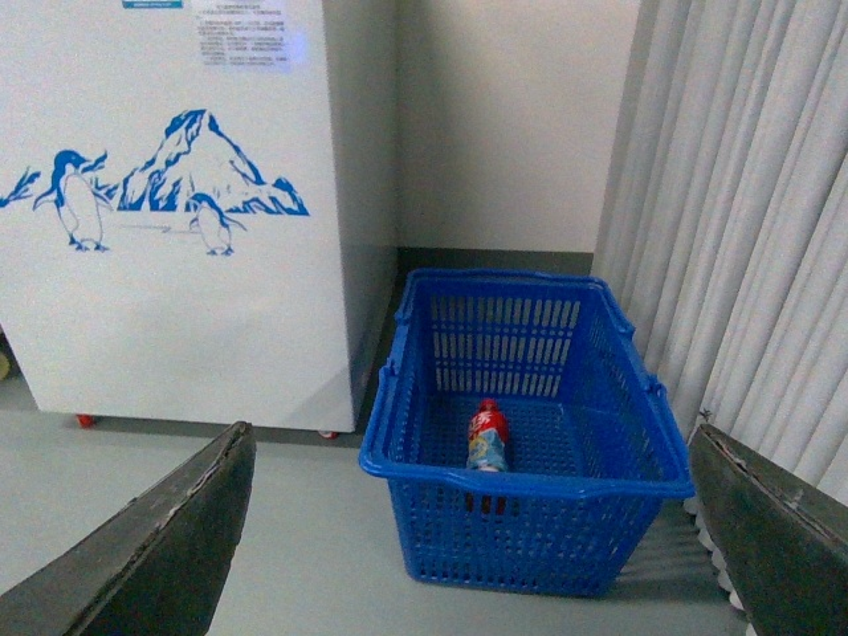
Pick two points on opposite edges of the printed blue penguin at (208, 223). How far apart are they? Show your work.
Real size ≈ 6.9 cm
Edge pixels: (186, 204), (231, 244)
Size in the image = √((231 − 186)² + (244 − 204)²) = 60 px
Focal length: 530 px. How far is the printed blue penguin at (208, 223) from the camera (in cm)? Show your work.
Distance from the camera = focal length × real size / size in the image = 530 × 6.9 / 60 = 61.0 cm
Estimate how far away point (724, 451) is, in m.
0.090
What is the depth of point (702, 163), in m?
0.678
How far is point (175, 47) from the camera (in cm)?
54.0
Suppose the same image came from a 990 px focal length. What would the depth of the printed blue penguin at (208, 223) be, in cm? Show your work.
Distance from the camera = focal length × real size / size in the image = 990 × 6.9 / 60 = 113.8 cm
